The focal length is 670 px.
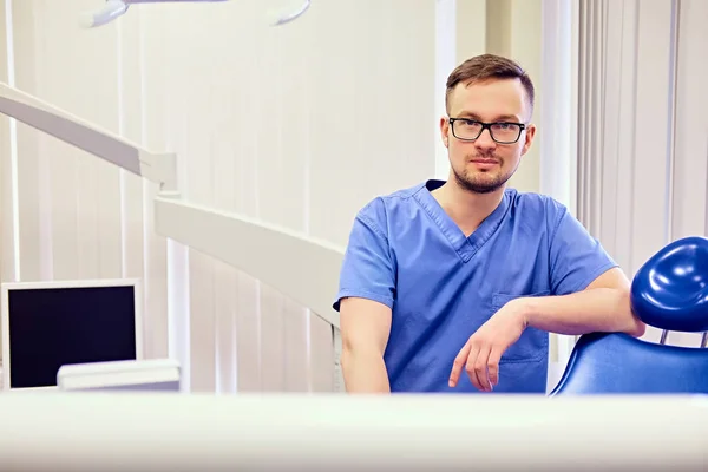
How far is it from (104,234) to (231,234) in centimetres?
91

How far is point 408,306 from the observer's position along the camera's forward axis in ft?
4.04

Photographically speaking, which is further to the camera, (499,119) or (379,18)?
(379,18)

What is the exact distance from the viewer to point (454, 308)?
1.25m

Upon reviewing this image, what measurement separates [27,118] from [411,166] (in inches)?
56.1

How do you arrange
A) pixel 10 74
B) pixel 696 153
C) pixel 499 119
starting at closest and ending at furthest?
pixel 499 119 → pixel 696 153 → pixel 10 74

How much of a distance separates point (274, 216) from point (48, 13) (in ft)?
3.61

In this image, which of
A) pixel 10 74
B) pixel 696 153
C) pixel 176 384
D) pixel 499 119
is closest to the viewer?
pixel 176 384

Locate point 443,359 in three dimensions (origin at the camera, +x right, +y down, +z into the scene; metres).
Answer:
(0.17, 0.23, 1.24)

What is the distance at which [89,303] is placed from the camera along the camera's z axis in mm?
1941

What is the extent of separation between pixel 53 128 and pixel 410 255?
4.05 feet

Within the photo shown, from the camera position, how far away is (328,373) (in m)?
2.66

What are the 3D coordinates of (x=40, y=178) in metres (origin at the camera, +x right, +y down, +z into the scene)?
(-1.15, -0.21, 2.45)

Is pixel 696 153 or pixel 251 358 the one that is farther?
pixel 251 358

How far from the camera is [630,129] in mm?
2047

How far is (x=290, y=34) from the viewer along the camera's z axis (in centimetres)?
255

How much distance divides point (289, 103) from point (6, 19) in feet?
3.46

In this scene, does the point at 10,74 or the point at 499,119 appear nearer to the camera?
the point at 499,119

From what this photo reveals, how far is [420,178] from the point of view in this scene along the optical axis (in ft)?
8.97

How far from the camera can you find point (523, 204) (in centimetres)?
132

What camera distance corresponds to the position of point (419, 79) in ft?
8.76

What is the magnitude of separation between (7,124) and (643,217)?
2.20 meters

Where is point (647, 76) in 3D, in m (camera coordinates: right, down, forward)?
(0.88, -0.48, 1.99)
